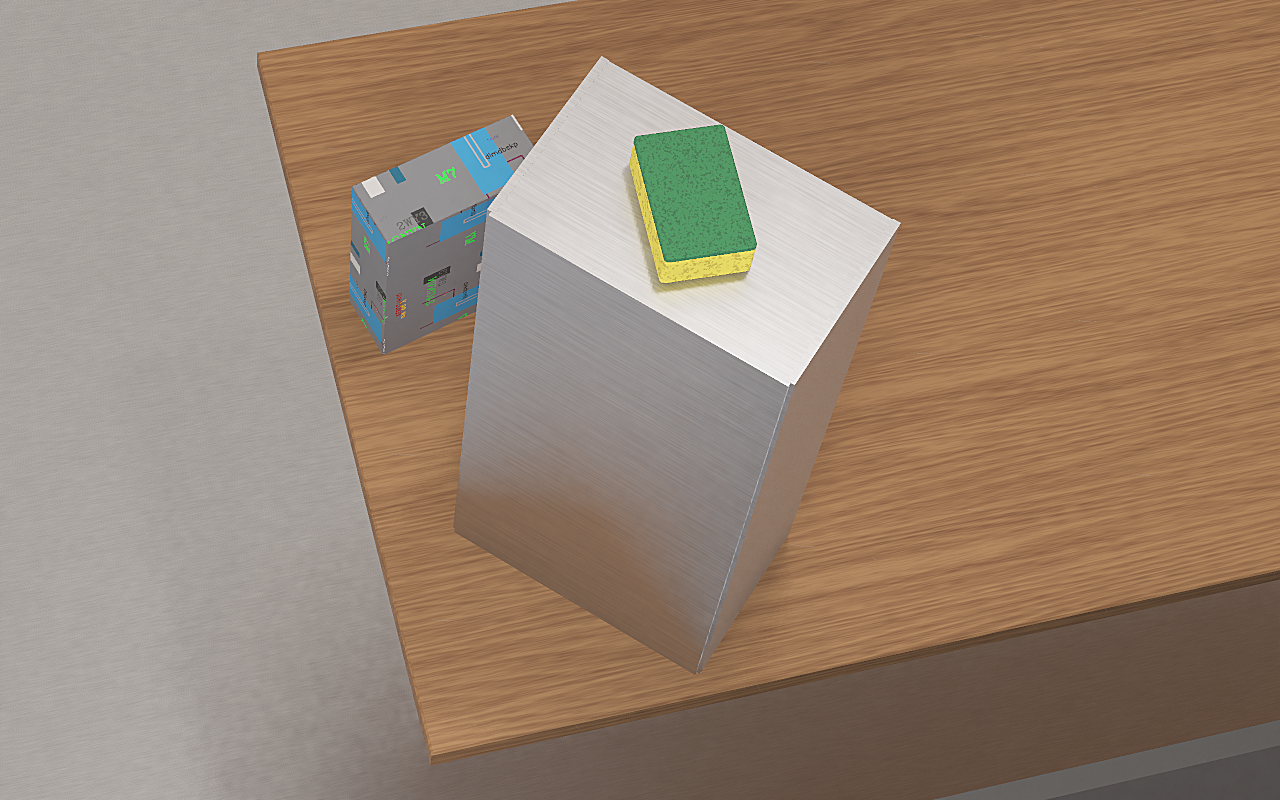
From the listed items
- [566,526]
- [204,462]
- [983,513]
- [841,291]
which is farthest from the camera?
[204,462]

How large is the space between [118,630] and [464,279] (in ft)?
3.114

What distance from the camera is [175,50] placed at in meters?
3.766

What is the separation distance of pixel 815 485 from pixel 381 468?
15.94 inches

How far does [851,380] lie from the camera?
2731mm

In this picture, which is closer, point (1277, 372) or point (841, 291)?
point (841, 291)

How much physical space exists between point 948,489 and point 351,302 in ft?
1.938

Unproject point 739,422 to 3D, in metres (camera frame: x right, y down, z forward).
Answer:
(0.075, 0.017, 2.158)

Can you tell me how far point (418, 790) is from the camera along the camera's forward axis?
333.7cm

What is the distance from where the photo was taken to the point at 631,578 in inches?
97.89

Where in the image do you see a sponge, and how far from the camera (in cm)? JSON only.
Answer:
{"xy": [692, 203], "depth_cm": 209.3}

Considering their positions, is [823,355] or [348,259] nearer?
[823,355]

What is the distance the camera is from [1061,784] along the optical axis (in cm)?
222.3

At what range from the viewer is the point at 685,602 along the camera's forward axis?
97.05 inches

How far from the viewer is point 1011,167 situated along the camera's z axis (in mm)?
2861

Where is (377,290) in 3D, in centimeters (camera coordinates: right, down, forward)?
(-23.9, -10.0, 260.7)

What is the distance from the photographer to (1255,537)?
8.855 ft

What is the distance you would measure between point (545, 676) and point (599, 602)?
0.269 ft
